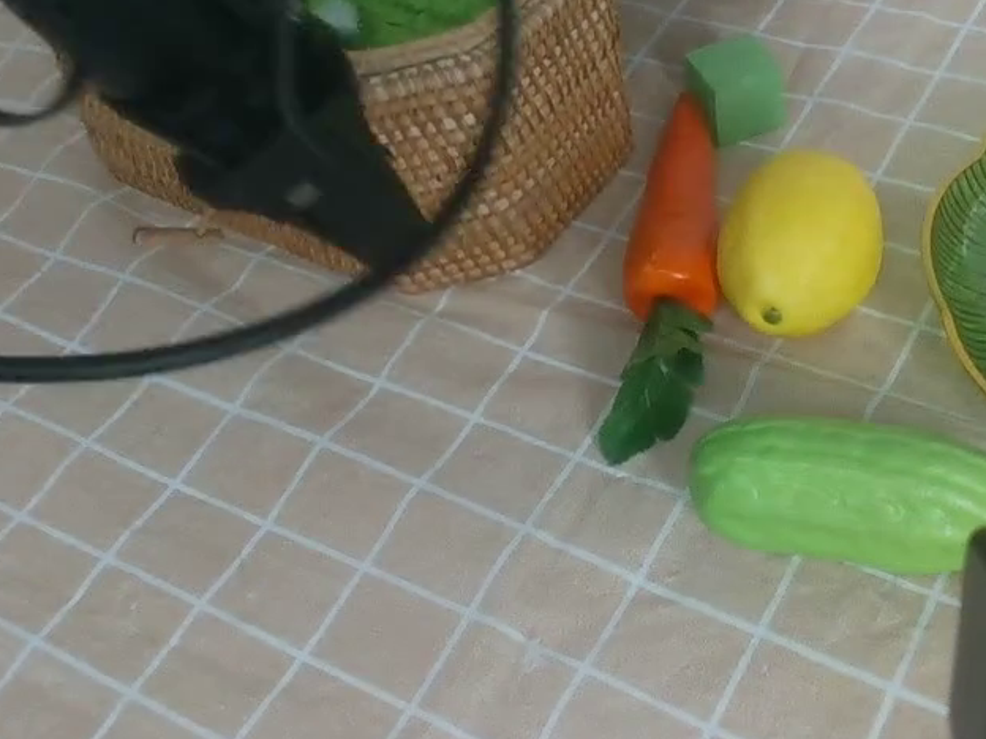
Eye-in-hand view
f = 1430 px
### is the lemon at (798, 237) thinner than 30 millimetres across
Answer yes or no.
no

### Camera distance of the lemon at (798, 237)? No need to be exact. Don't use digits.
five hundred fifty-eight millimetres

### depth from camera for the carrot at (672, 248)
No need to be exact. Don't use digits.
five hundred ninety millimetres

